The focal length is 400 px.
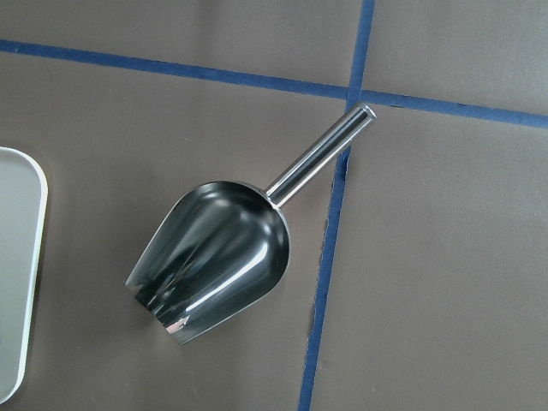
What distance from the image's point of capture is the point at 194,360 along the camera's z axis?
34.4cm

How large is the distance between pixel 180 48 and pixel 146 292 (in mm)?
205

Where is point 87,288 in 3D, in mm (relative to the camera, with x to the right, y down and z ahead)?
(-163, 74, 344)

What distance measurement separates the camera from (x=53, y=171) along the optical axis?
1.118ft

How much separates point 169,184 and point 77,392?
20.2 centimetres

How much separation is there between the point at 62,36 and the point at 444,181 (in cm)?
34.5

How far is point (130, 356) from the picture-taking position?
1.135 feet

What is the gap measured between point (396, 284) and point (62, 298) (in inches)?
11.38

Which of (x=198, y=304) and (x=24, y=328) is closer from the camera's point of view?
(x=198, y=304)

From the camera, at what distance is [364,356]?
34.0 centimetres

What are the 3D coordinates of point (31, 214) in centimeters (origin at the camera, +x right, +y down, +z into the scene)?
(-20.8, 0.9, 33.7)

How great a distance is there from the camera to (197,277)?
0.31m

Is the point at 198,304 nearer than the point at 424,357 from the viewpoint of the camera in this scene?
Yes

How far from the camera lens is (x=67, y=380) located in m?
0.35

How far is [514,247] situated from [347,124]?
184mm

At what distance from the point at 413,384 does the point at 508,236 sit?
0.15 metres

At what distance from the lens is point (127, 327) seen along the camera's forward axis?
0.34m

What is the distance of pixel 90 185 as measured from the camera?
0.34 m

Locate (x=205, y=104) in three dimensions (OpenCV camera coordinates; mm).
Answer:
(-58, -84, 335)

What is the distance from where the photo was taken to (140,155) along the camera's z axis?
0.34 m
